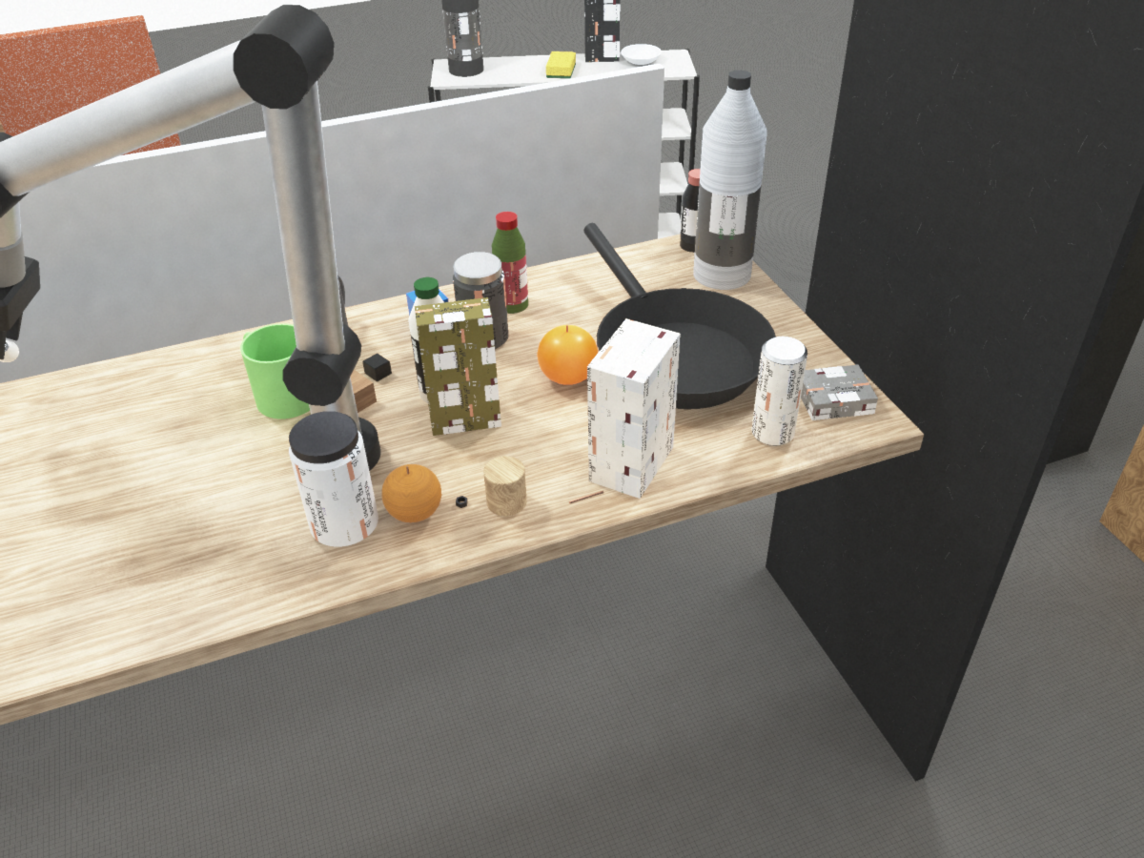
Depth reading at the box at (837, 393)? Seen from the camera, the box at (837, 393) lies at a depth of 1.30 meters.
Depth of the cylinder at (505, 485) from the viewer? Seen from the camera, the cylinder at (505, 485) lies at a depth of 1.15 meters.
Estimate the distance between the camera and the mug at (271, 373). From the viewpoint of this photo, the mug at (271, 373) is 1.27 meters away.
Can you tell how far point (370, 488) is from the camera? In this image, the depth of point (370, 488) is roughly 1.13 meters.
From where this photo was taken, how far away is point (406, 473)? In camera coordinates, point (406, 473) has a depth of 1.15 meters.
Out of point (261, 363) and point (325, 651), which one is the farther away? In this photo, of point (261, 363) and point (325, 651), the more distant one is point (325, 651).
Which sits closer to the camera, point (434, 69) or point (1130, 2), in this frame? Depth-wise, of point (434, 69) and point (1130, 2), the nearer is point (1130, 2).
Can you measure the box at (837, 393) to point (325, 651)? The segment joining the box at (837, 393) and point (325, 651) has a length of 1.35 meters.
